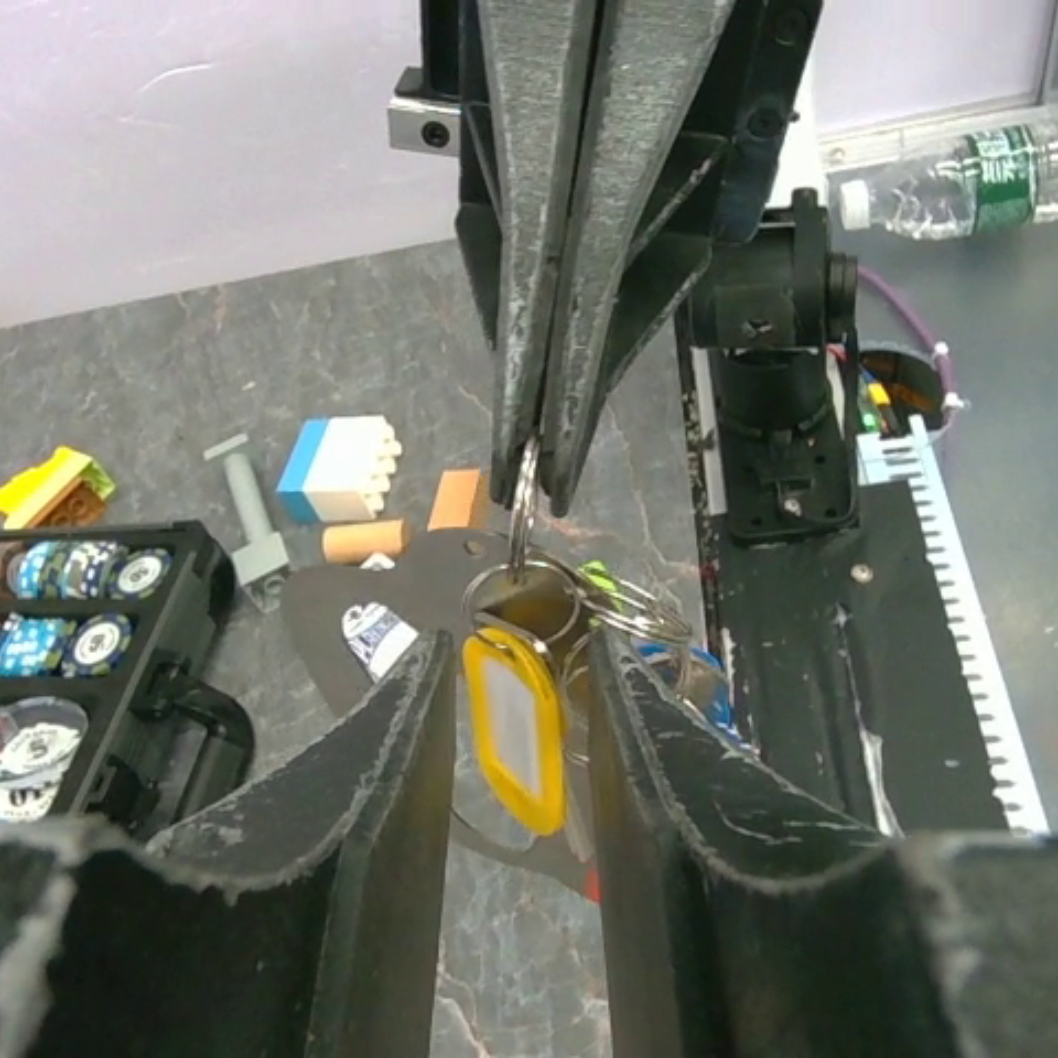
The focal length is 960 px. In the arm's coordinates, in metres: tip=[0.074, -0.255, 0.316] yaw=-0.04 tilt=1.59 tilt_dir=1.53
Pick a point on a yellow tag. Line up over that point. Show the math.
Yellow tag: pixel (505, 671)
Where the gripper would land: (528, 672)
Offset right in the image ≈ -0.004 m
Offset up in the image ≈ 0.001 m
Image right, in the arm's axes = (cos(yaw), sin(yaw)) = (cos(-0.04), sin(-0.04)) = (0.999, -0.040)
Image up, in the arm's axes = (-sin(yaw), cos(yaw)) = (0.040, 0.999)
Move = offset right × image right + offset up × image up = -0.004 × (0.999, -0.040) + 0.001 × (0.040, 0.999) = (-0.004, 0.001) m
Target = tip + move = (0.074, -0.255) + (-0.004, 0.001) = (0.070, -0.254) m
Distance to move = √((-0.004)² + 0.001²) = 0.004 m
Lined up to begin with (within 0.02 m)? 0.004 < 0.02, so yes
